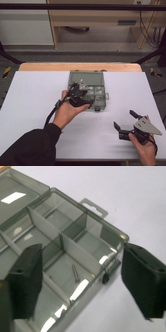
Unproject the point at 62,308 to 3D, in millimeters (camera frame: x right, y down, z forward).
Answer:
(-24, 68, 189)

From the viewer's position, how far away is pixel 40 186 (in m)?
0.244

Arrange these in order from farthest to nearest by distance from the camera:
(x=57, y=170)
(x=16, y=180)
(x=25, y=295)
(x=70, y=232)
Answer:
(x=57, y=170)
(x=16, y=180)
(x=70, y=232)
(x=25, y=295)

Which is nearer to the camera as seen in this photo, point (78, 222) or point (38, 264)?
point (38, 264)

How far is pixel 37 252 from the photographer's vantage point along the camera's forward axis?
0.093 metres

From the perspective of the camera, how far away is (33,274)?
0.078m

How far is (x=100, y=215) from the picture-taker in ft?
0.849

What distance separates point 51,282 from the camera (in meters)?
0.193

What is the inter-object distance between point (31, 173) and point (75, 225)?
169 mm

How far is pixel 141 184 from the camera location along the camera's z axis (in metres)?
0.294

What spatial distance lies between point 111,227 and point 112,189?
0.117m

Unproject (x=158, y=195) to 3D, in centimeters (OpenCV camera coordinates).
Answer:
(12.4, -8.9, 28.3)

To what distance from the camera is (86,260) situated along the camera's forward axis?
19.4 centimetres

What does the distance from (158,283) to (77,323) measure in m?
0.136

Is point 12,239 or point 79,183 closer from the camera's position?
point 12,239

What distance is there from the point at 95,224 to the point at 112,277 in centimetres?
7.0

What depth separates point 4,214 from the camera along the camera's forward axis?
0.813ft

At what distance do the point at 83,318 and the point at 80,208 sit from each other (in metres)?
0.133

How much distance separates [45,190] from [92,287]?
0.503 ft

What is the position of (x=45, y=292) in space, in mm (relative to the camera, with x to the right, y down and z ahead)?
(-45, 53, 197)

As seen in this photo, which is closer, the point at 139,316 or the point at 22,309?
the point at 22,309

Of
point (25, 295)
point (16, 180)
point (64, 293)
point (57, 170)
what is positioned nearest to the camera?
point (25, 295)

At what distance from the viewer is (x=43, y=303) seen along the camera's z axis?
191 mm
